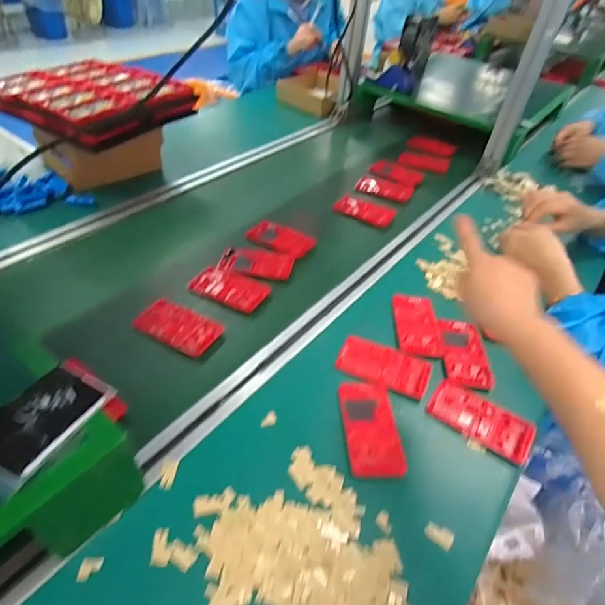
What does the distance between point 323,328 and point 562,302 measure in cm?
34.9

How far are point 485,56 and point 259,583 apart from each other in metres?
2.13

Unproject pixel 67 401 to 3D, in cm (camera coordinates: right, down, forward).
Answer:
(-21.2, 8.9, 37.9)

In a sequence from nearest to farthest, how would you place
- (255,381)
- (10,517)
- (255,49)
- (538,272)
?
(10,517) → (255,381) → (538,272) → (255,49)

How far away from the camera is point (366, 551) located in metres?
0.41

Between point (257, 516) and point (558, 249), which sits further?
point (558, 249)

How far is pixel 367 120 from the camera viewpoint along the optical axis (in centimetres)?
128.1

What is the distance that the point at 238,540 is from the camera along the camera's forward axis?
40.8 cm

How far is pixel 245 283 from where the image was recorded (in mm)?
668

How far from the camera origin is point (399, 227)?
0.83 metres

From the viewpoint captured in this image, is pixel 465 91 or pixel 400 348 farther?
pixel 465 91

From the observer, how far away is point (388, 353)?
0.59 m

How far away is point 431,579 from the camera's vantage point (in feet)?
1.31

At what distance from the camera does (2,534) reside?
30.5 cm

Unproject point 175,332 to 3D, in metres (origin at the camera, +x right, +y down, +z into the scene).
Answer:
(-0.176, 0.042, 0.583)

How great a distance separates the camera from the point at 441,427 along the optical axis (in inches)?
20.41

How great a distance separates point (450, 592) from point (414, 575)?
34 millimetres

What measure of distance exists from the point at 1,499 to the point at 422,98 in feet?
7.90

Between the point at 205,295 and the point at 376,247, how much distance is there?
1.078 ft

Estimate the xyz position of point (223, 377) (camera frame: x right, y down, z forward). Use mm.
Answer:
(-103, 99, 552)

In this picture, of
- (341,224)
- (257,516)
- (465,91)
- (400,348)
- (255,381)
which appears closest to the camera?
(257,516)

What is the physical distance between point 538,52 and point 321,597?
1.03 meters

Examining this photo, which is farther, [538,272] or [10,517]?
[538,272]
